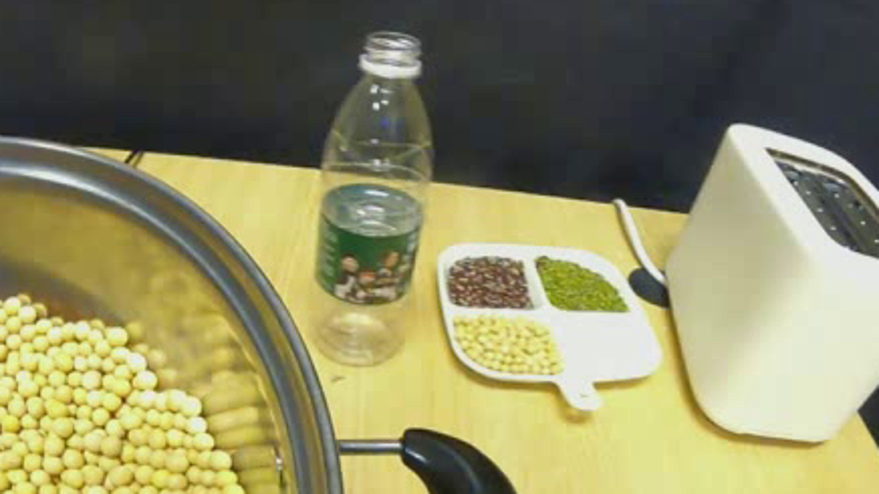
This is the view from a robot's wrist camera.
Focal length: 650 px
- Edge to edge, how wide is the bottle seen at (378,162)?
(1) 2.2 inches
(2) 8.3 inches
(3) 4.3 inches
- 1
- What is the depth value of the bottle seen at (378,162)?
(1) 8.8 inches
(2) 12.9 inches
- 2
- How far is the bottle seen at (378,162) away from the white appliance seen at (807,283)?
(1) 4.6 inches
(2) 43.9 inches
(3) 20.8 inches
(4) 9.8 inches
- 4
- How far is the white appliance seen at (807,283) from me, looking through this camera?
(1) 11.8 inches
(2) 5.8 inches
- 1
